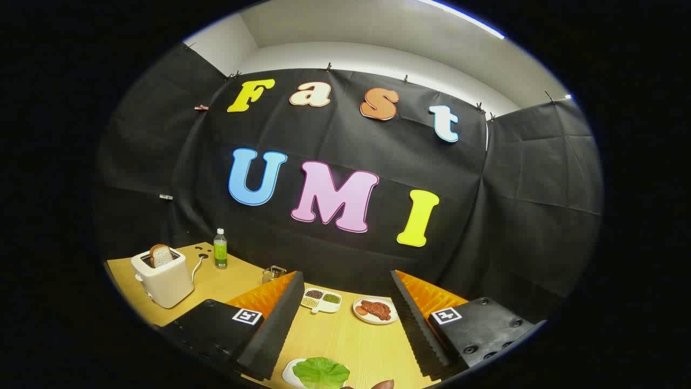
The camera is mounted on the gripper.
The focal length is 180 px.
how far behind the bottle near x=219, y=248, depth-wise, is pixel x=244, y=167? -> 186 mm
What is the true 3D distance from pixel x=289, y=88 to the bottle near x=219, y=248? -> 1026 mm
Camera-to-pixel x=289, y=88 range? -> 778 mm
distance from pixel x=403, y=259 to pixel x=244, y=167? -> 941 mm
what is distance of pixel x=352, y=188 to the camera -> 761 mm
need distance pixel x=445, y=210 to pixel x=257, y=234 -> 924 mm
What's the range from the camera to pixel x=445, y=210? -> 767 mm
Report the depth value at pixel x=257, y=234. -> 773 mm
